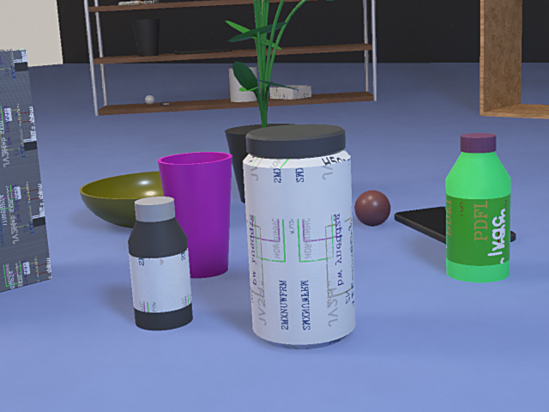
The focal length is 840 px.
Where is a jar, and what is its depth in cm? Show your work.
Pixel: (299, 234)
Edge pixels: (295, 124), (303, 348)
Size in the image = √((303 - 295)² + (348 - 124)²) = 224 px
Real size ≈ 15.9 cm
Distance from the camera = focal length × real size / size in the image = 840 × 15.9 / 224 = 59.6 cm
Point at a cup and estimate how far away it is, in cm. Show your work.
Pixel: (201, 206)
Edge pixels: (195, 153), (195, 277)
Size in the image = 277 - 153 = 124 px
Real size ≈ 12.0 cm
Distance from the camera = focal length × real size / size in the image = 840 × 12.0 / 124 = 81.3 cm
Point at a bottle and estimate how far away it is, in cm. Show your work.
Pixel: (478, 213)
Edge pixels: (478, 133), (478, 281)
Size in the image = 281 - 133 = 148 px
Real size ≈ 12.6 cm
Distance from the camera = focal length × real size / size in the image = 840 × 12.6 / 148 = 71.5 cm
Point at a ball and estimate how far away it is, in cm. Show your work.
Pixel: (372, 208)
Edge pixels: (359, 221), (384, 196)
Size in the image = √((384 - 359)² + (221 - 196)²) = 35 px
Real size ≈ 3.8 cm
Distance from the camera = focal length × real size / size in the image = 840 × 3.8 / 35 = 91.2 cm
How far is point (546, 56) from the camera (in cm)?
340.8
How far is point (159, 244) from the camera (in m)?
0.628
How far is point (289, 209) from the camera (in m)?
0.564
